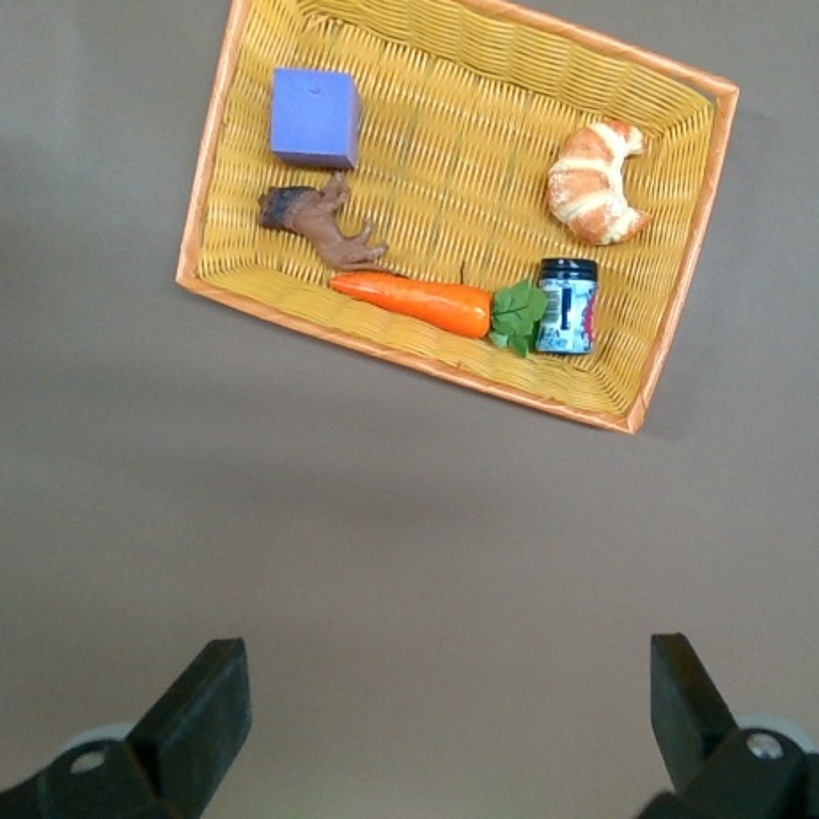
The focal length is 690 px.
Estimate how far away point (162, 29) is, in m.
0.579
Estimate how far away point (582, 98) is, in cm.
58.3
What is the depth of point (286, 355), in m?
0.605
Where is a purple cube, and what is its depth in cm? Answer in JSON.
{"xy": [316, 117], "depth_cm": 52.5}
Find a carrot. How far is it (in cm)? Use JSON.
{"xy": [413, 302], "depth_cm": 58.1}
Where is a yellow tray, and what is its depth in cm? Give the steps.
Position in the image: (669, 305)
Endpoints: (210, 103), (695, 262)
Apparent span = sqrt((695 - 210)**2 + (262 - 103)**2) = 510 px
True span ~ 39.5 cm
Depth = focal length * true span / apparent span = 690 * 39.5 / 510 = 53.4 cm
